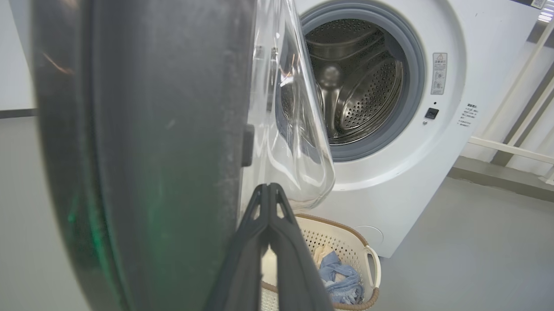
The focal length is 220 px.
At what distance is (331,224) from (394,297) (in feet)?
0.768

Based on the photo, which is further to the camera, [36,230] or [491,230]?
[491,230]

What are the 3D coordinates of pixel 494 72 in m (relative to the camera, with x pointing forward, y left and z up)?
(0.381, -0.394, 0.152)

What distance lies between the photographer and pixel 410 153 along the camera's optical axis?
49.0 cm

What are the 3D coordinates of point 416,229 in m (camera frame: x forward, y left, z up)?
(0.787, -0.499, -0.267)

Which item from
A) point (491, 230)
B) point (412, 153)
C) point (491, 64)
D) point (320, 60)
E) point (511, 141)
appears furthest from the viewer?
point (511, 141)

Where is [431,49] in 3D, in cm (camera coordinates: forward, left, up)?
(39.1, -28.3, 19.5)

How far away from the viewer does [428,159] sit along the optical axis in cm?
47.4

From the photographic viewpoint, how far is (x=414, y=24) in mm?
377

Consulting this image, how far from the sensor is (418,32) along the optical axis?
15.05 inches

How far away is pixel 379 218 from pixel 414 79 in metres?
0.342

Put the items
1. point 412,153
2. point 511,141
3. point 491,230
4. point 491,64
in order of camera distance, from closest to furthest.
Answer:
point 491,64 → point 412,153 → point 491,230 → point 511,141

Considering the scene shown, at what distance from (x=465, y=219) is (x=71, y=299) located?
50.60 inches

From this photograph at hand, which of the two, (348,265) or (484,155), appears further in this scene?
(484,155)

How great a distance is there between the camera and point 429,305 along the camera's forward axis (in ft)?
1.770

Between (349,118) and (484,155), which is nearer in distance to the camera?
(349,118)

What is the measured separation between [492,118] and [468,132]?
1.042 metres

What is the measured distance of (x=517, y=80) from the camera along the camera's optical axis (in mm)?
1015

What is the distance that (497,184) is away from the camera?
3.962ft

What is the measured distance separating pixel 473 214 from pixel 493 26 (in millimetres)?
903

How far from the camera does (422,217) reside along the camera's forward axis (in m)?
0.855

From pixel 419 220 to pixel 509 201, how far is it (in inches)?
27.92

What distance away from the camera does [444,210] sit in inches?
36.88
